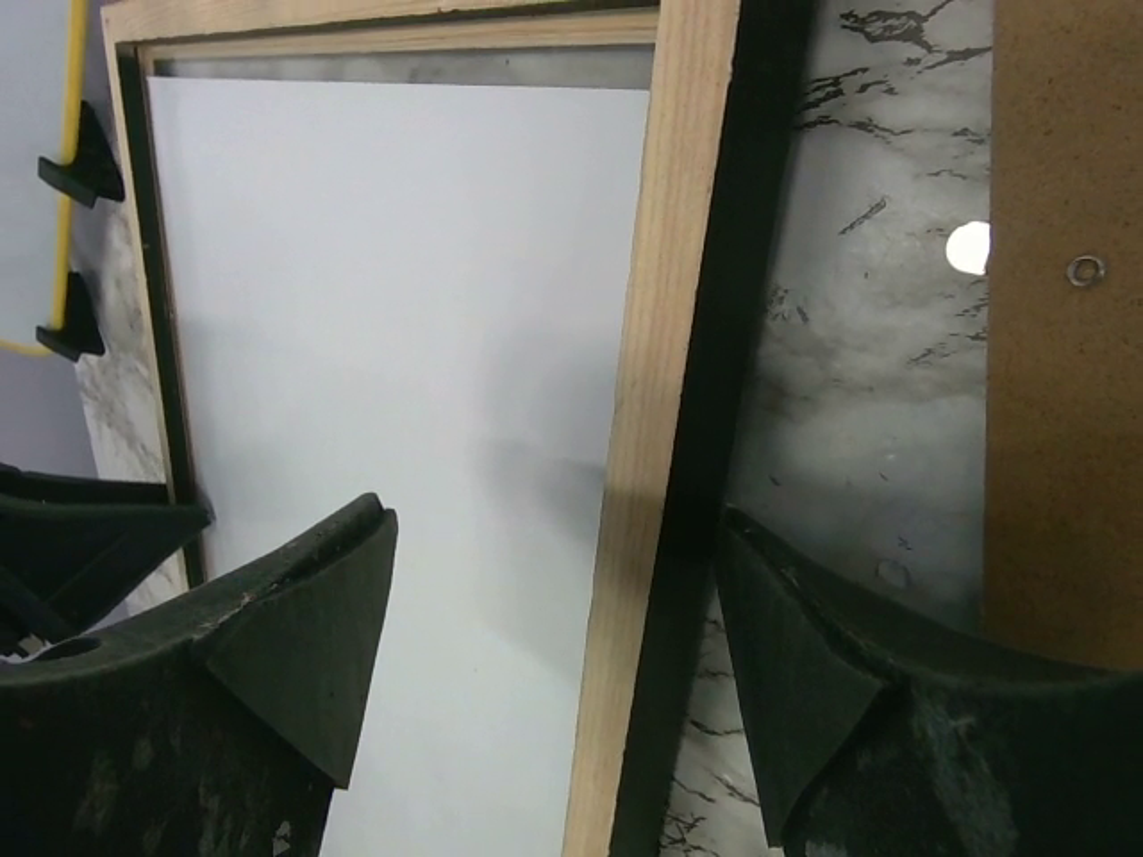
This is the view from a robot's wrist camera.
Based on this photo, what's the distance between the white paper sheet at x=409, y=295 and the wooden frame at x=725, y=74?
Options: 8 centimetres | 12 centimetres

12 centimetres

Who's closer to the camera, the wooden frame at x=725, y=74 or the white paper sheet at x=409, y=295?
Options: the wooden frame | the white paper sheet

the wooden frame

